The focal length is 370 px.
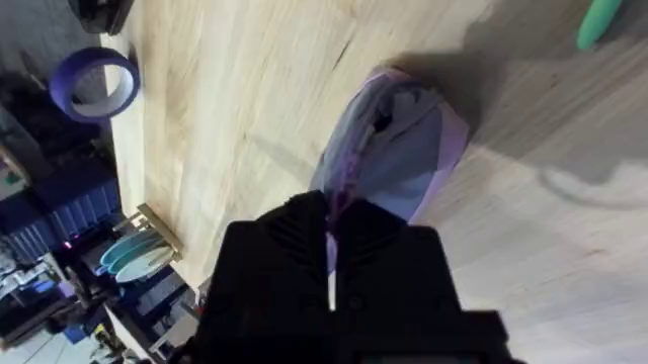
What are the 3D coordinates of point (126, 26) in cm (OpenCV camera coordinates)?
(-23.8, -17.7, 43.7)

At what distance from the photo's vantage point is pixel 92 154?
3786mm

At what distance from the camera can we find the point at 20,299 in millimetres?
4771

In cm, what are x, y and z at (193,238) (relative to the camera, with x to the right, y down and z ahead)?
(-24.9, 11.6, 69.1)

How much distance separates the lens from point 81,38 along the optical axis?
2.85m

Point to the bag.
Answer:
(398, 142)

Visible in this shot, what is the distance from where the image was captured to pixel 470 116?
0.24 m

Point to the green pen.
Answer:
[599,20]

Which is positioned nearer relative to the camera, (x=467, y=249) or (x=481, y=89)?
(x=481, y=89)

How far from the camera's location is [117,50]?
1.577 ft

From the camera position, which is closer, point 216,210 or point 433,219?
point 433,219

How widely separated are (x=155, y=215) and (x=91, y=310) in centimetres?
542.0

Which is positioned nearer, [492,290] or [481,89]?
[481,89]

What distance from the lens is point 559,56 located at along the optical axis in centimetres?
18.9

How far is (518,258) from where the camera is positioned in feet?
0.89

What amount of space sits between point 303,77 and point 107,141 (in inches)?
158.02

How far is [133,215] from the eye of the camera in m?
0.78

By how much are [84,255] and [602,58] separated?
5977mm

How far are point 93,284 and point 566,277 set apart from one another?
6.03 meters
